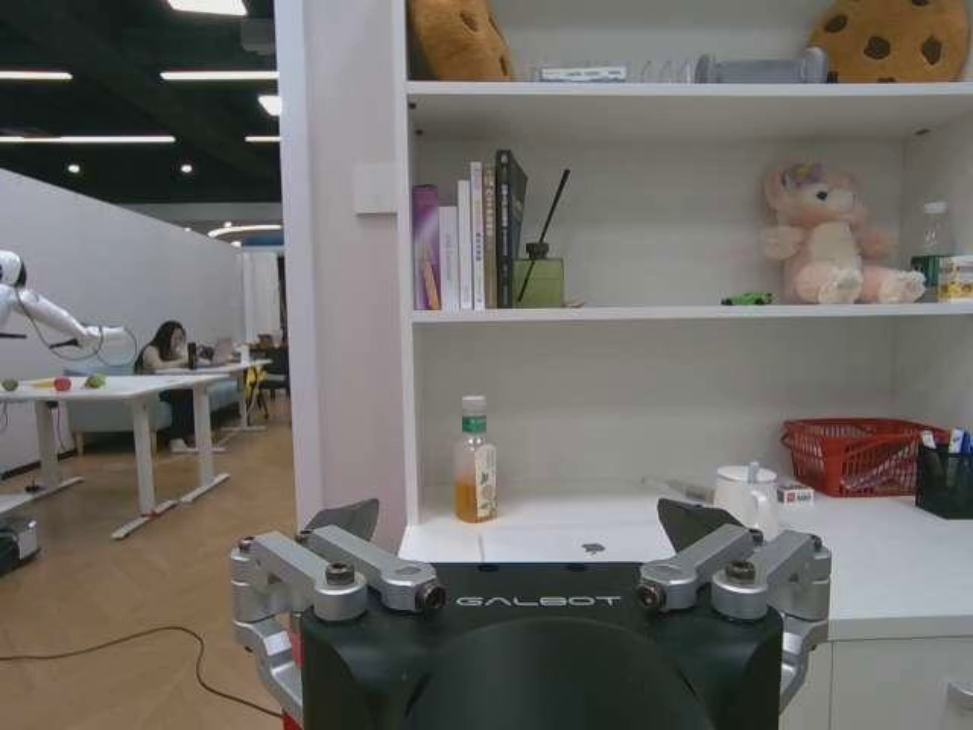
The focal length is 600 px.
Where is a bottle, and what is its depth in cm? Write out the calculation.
Pixel: (475, 455)
Edge pixels: (475, 396), (475, 522)
Size in pixels = 522 - 396 = 126 px
Physical size ≈ 20.3 cm
Distance from the camera = focal length × physical size / size in pixels = 600 × 20.3 / 126 = 96.7 cm
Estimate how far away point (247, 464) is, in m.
4.48
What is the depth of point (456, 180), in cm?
113.4
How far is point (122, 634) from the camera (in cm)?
209.1
